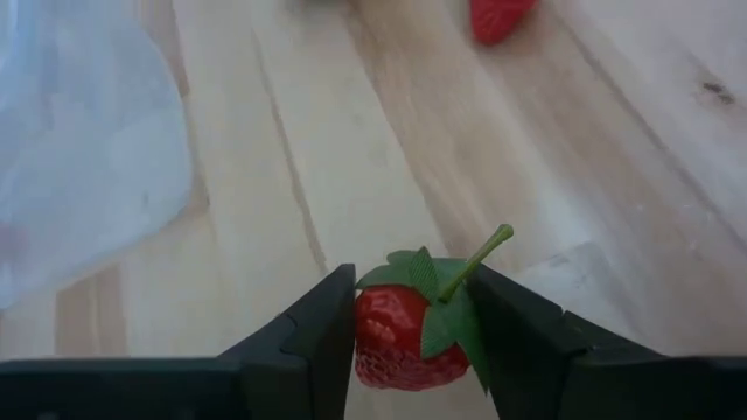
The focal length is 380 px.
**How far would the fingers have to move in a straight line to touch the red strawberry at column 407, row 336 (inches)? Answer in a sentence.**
Distance is 0.9 inches.

